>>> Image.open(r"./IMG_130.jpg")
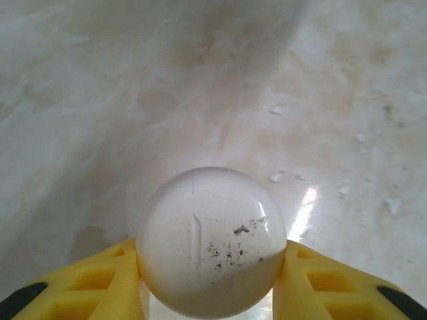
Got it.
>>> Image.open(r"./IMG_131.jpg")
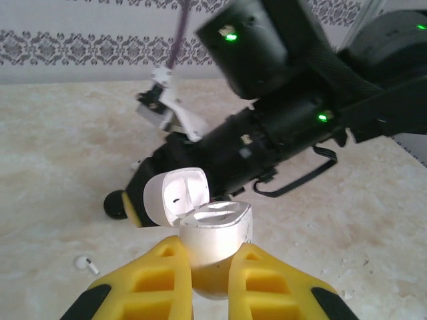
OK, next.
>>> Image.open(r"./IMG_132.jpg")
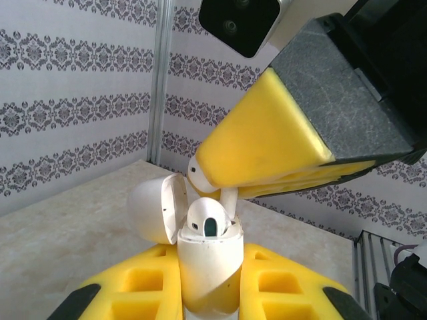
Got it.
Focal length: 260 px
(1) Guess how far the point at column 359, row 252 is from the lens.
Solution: ~65.5 cm
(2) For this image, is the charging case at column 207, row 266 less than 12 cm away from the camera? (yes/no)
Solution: Yes
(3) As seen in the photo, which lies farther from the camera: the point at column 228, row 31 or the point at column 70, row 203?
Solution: The point at column 70, row 203
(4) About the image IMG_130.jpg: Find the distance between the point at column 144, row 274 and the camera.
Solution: ~7.8 cm
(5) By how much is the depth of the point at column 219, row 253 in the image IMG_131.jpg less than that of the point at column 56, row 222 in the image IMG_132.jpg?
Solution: 48.9 cm
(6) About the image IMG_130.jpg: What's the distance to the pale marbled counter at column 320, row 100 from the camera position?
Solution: ~20.7 cm
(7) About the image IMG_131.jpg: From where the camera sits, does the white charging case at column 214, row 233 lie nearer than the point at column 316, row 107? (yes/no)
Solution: Yes
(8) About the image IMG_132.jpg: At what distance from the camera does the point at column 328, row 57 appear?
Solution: ~9.0 cm
